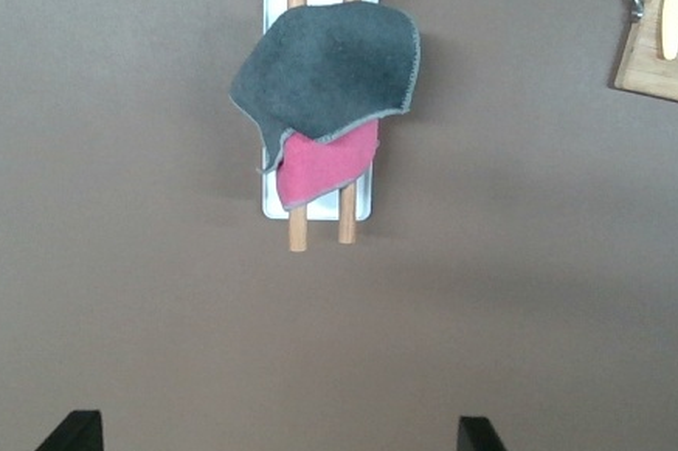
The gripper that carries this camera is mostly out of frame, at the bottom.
Along the tool axis, the cloth at (334, 67) sits beyond the tool tip by 29.3 centimeters.
Relative to my fingers, the cloth at (334, 67) is on my right.
